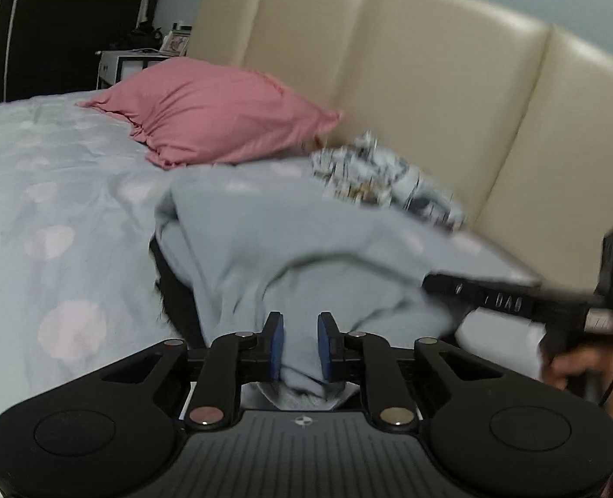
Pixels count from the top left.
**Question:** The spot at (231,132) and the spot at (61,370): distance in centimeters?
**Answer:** 52.9

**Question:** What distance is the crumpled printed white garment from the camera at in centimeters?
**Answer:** 65.6

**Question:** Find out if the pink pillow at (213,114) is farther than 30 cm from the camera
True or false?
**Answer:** True

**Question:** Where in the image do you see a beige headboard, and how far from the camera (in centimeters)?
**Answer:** (431,62), 61.6 cm

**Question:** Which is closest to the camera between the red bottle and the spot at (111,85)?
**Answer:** Can't see any red bottle

